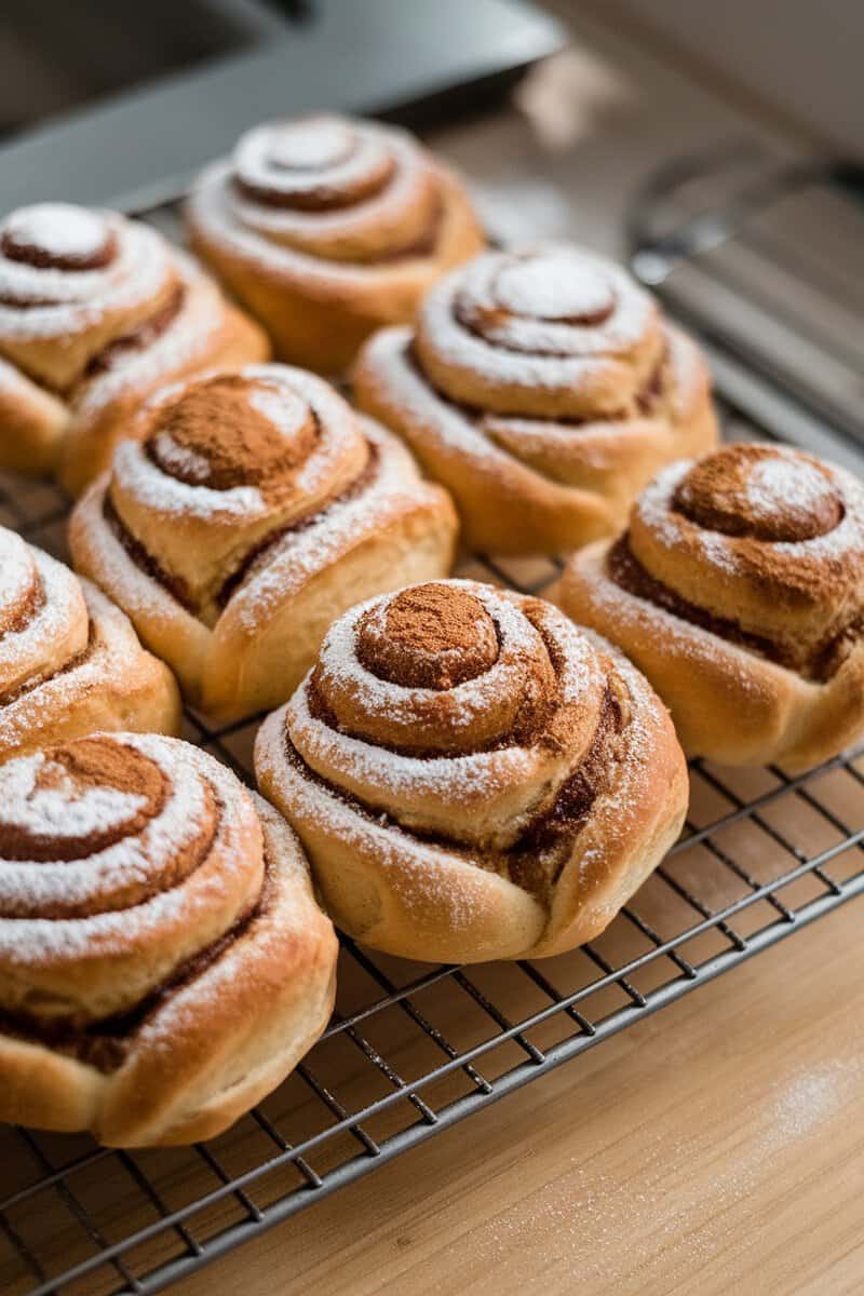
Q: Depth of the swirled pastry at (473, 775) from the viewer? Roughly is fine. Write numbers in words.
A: fifty centimetres
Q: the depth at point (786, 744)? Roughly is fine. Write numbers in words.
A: fifty-six centimetres
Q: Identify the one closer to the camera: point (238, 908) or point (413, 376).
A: point (238, 908)
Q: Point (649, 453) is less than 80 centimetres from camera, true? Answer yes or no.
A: yes
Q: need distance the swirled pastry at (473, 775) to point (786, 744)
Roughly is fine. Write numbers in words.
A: ten centimetres
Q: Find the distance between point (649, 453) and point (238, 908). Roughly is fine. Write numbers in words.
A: nineteen centimetres
